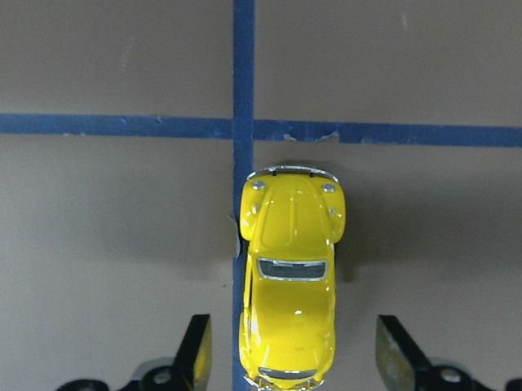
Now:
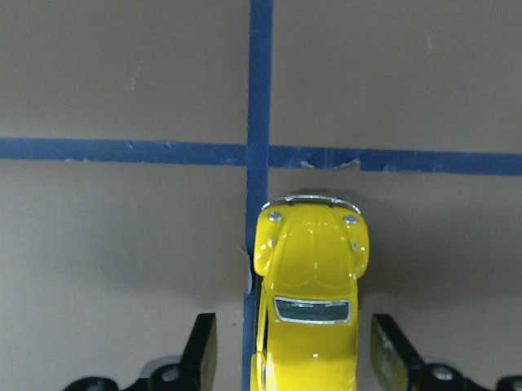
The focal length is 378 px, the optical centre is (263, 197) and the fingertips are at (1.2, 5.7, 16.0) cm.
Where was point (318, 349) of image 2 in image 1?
[297, 303]
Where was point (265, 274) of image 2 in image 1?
[250, 238]
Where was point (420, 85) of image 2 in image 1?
[395, 61]
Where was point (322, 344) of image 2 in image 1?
[300, 298]
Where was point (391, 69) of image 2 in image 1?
[367, 46]
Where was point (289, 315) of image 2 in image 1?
[271, 274]
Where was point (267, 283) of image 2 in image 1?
[252, 247]
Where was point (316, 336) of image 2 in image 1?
[295, 291]
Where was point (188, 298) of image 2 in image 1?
[182, 263]
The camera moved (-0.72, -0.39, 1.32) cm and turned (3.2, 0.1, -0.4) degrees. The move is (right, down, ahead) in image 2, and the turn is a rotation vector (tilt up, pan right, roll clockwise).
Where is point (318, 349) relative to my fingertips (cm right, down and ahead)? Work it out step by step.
Same point in image 1: (297, 303)
Lens distortion: small
Corrected for the turn = (297, 303) rotated by (-3.2, -0.1, 0.4) degrees = (296, 326)
Parallax in y = 326 - 349 = -23 px
Pixels from centre = 326 - 197 = 129 px
Depth = (focal length × move down - pixels from centre × move ahead) / parallax = (378 × (-0.39) - 129 × 1.32) / (-23) = (-147.42 - 170.28) / (-23) = -317.7 / (-23) = 13.8 cm
Right of the camera = (x - centre x) × depth / focal length = (318 - 263) × 13.8 / 378 = 2.0 cm
Down from the camera = (y - centre y) × depth / focal length = (349 - 197) × 13.8 / 378 = 5.5 cm
From the fingertips = (right, down, depth) - fingertips = (2.0, 5.5, 13.8) - (1.2, 5.7, 16.0) = (0.8, -0.2, -2.2) cm
Between the fingers? yes
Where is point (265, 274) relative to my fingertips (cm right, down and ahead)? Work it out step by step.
Same point in image 1: (250, 238)
Lens distortion: small
Corrected for the turn = (250, 238) rotated by (-3.2, -0.1, 0.4) degrees = (249, 259)
Parallax in x = 249 - 265 = -16 px
Pixels from centre = 249 - 263 = -14 px
Depth = (focal length × move right - pixels from centre × move ahead) / parallax = (378 × (-0.72) - (-14) × 1.32) / (-16) = (-272.16 - (-18.48)) / (-16) = -253.68 / (-16) = 15.9 cm
Right of the camera = (x - centre x) × depth / focal length = (265 - 263) × 15.9 / 378 = 0.1 cm
Down from the camera = (y - centre y) × depth / focal length = (274 - 197) × 15.9 / 378 = 3.2 cm
From the fingertips = (right, down, depth) - fingertips = (0.1, 3.2, 15.9) - (1.2, 5.7, 16.0) = (-1.1, -2.5, -0.1) cm
Between the fingers? no
